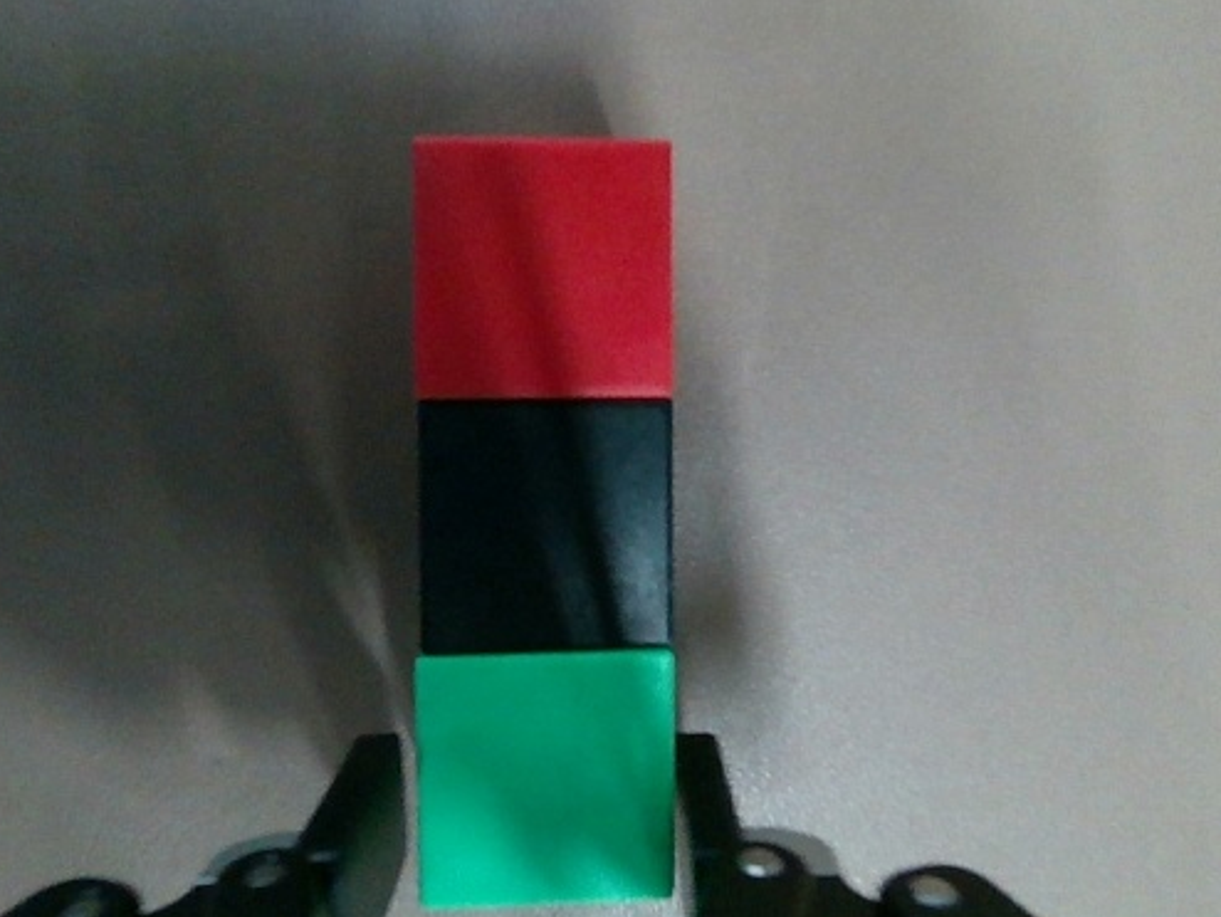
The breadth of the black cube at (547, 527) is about 0.034 m.
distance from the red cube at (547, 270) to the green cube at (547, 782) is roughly 0.068 m
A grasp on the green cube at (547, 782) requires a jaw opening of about 0.034 m.
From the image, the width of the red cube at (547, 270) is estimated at 0.034 m.
